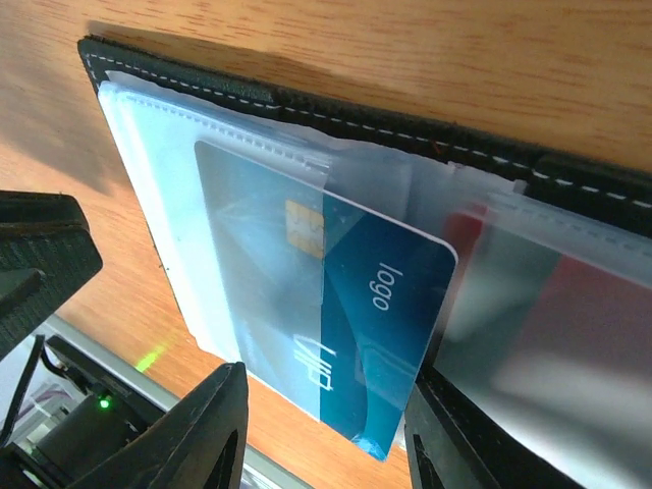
Between point (374, 299) and point (363, 446), the one that lies farther from the camera is point (363, 446).
From point (535, 289) to point (157, 48) it is 3 inches.
Point (157, 48) has a depth from the camera of 3 inches.
In the real scene, point (235, 187) and point (363, 446) are separated by 3 inches, point to point.
The photo places point (390, 310) at a depth of 3 inches.
Point (318, 107) has a depth from the camera of 3 inches.
By my estimate, point (235, 187) is 3 inches from the camera.
